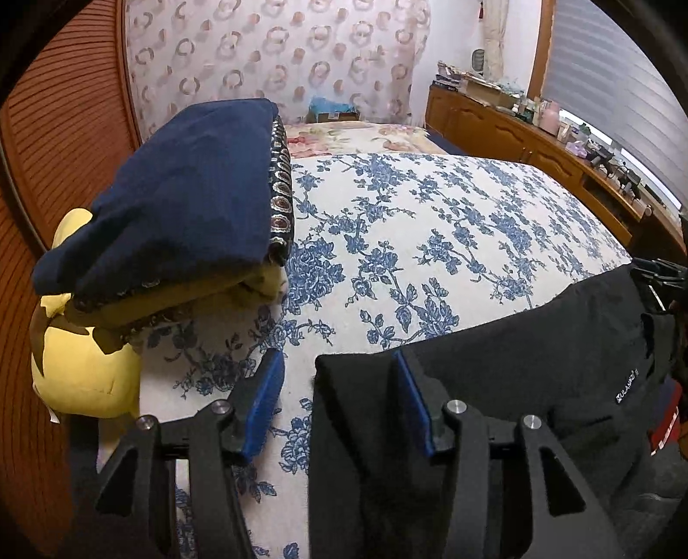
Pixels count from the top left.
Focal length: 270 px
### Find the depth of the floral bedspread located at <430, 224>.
244 millimetres.

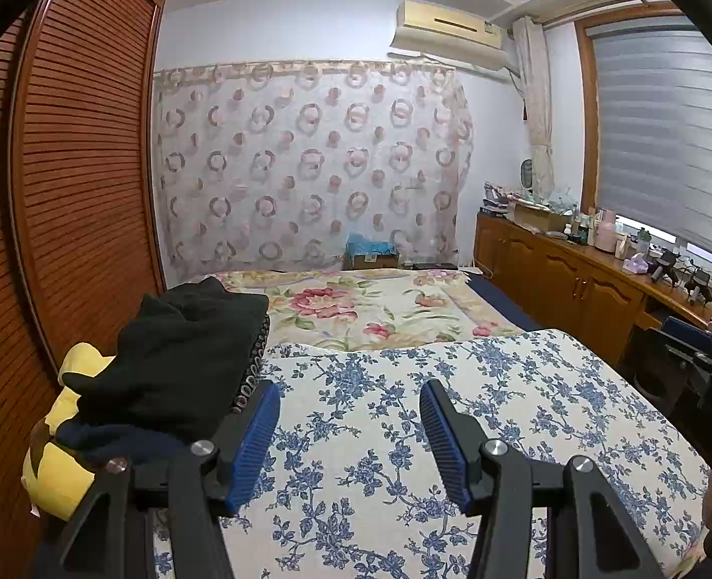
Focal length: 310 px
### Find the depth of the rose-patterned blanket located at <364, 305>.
1242 millimetres.

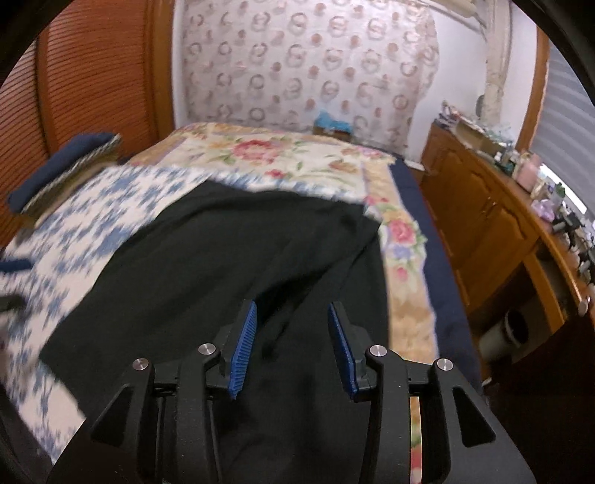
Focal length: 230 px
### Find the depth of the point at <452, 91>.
1287 millimetres.

